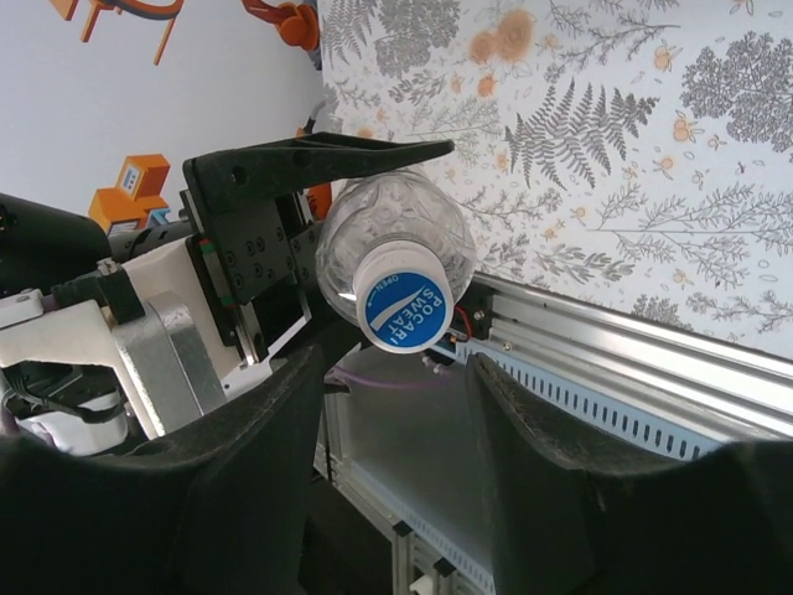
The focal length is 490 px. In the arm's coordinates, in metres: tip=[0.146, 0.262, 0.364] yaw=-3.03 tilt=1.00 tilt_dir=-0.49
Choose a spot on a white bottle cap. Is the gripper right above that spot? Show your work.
White bottle cap: pixel (400, 284)
Spot straight below the gripper: (777, 215)
Error right in the image ≈ -0.021 m
Error up in the image ≈ 0.014 m, ignoring height (the point only appears below the landing spot because of the viewpoint)
Image right, in the arm's axes = (cos(yaw), sin(yaw)) = (cos(-3.03), sin(-3.03)) = (-0.994, -0.111)
Image up, in the arm's axes = (-sin(yaw), cos(yaw)) = (0.111, -0.994)
Move = error right · image right + error up · image up = -0.021 · (-0.994, -0.111) + 0.014 · (0.111, -0.994) = (0.022, -0.012) m
Goal = tip + move = (0.146, 0.262) + (0.022, -0.012) = (0.168, 0.250) m
Distance to move = √(0.022² + (-0.012)²) = 0.025 m
Lined up (within 0.02 m)? 0.025 ≥ 0.02, so no
